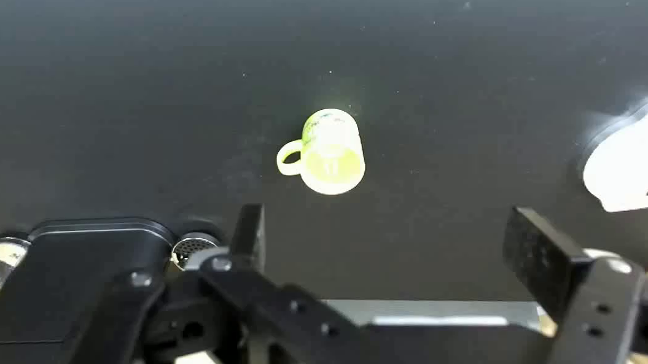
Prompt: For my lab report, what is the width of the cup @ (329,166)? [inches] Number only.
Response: 4.3

